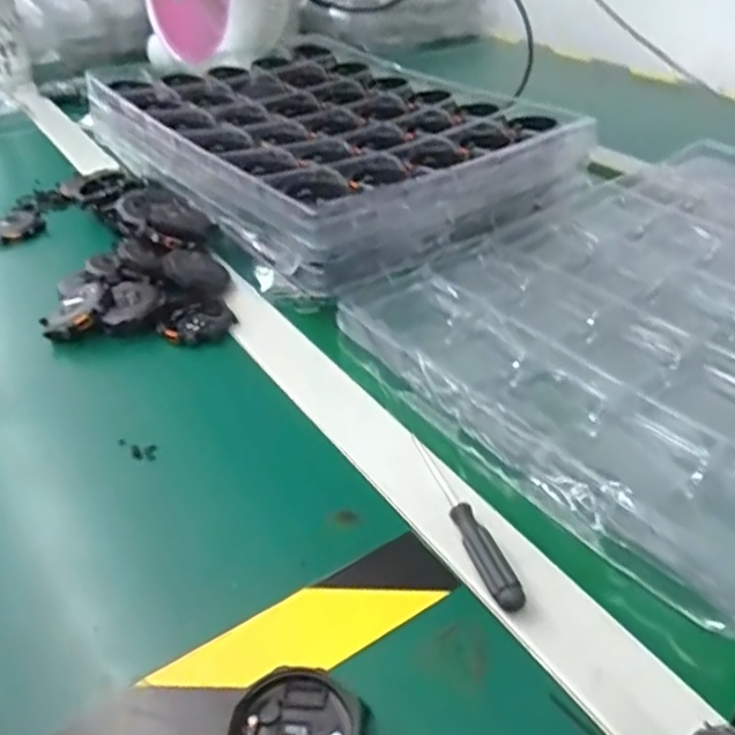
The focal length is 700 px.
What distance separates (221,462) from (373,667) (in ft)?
3.061

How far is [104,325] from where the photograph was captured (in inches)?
18.98

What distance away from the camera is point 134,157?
0.705 meters

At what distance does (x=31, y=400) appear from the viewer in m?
1.073

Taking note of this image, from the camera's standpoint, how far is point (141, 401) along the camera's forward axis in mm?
1090

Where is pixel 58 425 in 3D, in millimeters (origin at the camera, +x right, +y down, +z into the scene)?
(-483, 91, 1089)

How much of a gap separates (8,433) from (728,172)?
104.2 cm

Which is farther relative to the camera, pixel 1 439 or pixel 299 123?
pixel 1 439

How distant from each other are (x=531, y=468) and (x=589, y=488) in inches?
1.41

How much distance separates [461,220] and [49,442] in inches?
32.68

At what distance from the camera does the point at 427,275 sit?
517 millimetres

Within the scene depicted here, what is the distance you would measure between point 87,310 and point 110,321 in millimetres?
17

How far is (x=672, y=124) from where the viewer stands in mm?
1032

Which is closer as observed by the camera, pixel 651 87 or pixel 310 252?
pixel 310 252

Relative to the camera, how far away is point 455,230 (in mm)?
557

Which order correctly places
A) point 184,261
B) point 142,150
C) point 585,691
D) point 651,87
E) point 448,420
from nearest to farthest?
point 585,691 < point 448,420 < point 184,261 < point 142,150 < point 651,87

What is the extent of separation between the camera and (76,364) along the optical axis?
1017 mm

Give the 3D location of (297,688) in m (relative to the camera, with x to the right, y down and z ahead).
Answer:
(-0.028, 0.129, 0.279)

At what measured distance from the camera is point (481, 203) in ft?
1.864

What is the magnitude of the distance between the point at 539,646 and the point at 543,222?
398mm

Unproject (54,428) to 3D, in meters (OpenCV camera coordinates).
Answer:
(-0.488, 0.095, 1.088)

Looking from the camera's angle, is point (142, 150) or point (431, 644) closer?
point (431, 644)

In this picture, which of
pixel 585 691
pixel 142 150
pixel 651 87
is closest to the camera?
pixel 585 691
